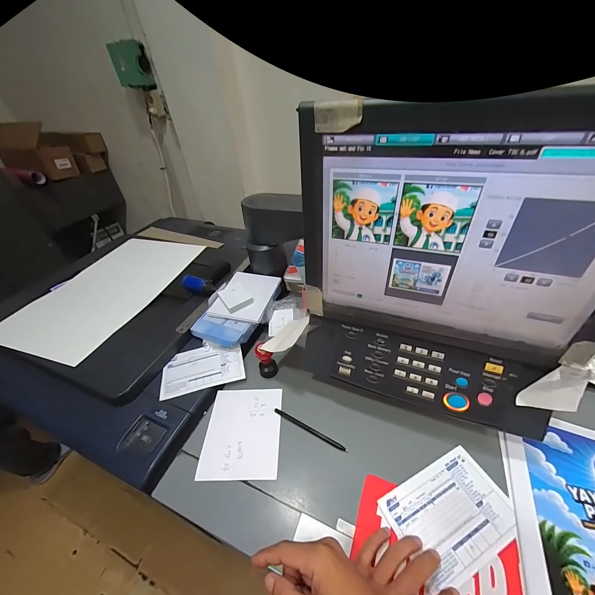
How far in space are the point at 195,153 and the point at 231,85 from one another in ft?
1.134

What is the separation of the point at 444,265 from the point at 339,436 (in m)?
0.316

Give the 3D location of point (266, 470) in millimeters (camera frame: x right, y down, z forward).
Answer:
(-47, 268, 413)

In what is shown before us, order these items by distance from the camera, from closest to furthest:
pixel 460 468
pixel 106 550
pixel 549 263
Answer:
pixel 549 263 → pixel 460 468 → pixel 106 550

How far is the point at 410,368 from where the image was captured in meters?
0.403

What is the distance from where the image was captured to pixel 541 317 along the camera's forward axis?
0.307 m

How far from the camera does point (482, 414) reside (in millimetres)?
375

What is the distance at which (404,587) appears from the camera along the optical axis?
28.8cm

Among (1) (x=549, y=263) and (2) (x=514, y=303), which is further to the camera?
(2) (x=514, y=303)

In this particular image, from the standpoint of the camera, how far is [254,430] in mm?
463

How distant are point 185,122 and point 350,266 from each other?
131.5 centimetres

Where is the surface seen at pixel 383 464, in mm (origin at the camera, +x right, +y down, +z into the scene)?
(135, 263, 420)

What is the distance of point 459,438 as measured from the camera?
434mm

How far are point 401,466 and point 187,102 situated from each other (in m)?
1.517

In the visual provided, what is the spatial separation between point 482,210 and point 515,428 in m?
0.308

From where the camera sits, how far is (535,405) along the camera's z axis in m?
0.350

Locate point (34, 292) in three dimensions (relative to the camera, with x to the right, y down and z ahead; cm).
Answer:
(-73.3, -1.3, 74.3)

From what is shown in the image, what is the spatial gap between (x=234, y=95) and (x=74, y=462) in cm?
202.2

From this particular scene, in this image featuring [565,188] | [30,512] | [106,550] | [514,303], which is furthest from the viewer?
[30,512]

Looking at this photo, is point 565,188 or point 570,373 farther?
point 570,373

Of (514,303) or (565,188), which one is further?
(514,303)

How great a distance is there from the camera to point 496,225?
0.274 meters

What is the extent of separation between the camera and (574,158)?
0.226 m
